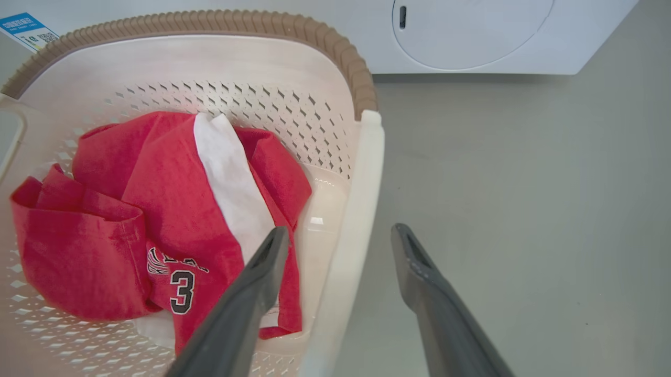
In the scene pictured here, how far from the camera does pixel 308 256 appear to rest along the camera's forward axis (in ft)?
0.716

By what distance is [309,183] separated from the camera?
0.222 metres

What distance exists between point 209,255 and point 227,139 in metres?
0.086

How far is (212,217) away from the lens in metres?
0.183

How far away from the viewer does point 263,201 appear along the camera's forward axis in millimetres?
190

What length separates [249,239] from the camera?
0.599ft

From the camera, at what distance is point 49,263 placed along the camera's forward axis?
0.167 metres

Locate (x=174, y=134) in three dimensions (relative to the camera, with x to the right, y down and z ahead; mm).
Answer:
(-115, -38, 185)

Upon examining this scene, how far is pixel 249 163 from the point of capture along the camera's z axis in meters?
0.192

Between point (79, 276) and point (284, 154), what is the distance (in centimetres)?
17.0

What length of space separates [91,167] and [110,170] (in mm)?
13

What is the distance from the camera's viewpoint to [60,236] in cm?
17.0

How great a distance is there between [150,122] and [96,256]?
0.344 feet

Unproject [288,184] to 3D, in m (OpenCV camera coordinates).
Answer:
(-0.036, -0.003, 0.207)

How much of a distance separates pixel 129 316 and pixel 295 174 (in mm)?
162

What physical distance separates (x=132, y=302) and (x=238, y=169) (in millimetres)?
122

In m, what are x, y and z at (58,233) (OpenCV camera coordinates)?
(-0.189, 0.032, 0.169)

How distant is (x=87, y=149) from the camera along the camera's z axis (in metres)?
0.188
